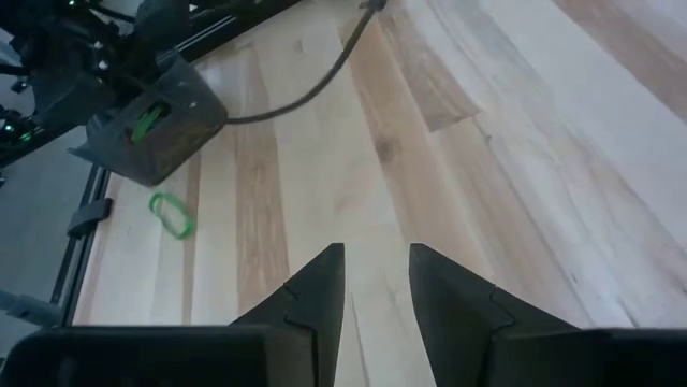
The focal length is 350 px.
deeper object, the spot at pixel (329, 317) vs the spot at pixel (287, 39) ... The spot at pixel (287, 39).
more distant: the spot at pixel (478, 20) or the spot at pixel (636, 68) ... The spot at pixel (478, 20).
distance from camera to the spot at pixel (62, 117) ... 278 millimetres.
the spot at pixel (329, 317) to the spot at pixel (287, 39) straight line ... 409 millimetres.
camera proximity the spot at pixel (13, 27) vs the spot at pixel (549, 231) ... The spot at pixel (549, 231).
